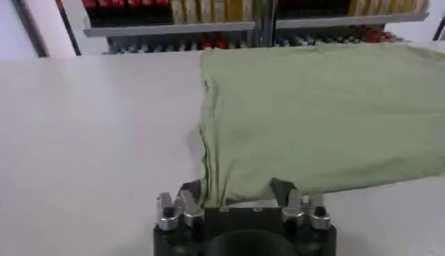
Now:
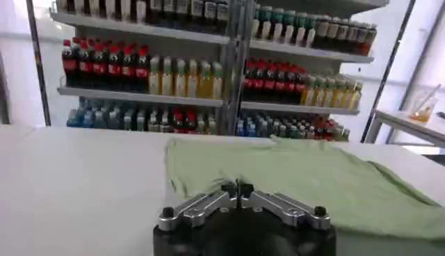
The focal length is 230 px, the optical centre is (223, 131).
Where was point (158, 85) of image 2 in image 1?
[182, 11]
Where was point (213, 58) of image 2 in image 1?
out of view
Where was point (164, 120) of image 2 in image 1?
hidden
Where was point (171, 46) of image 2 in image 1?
out of view
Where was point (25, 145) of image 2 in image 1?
[55, 73]
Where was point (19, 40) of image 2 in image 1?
out of view
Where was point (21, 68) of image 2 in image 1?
[49, 17]
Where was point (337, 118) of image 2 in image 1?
[396, 29]
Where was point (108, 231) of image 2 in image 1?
[142, 138]
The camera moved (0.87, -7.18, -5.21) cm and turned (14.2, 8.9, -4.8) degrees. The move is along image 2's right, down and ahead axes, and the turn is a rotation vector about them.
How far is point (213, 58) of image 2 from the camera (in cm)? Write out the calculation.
In image 1: out of view, so can't triangulate
Estimated depth ≈ 159.2 cm
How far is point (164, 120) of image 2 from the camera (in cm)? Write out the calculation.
In image 1: hidden, so can't triangulate
Estimated depth ≈ 137.4 cm
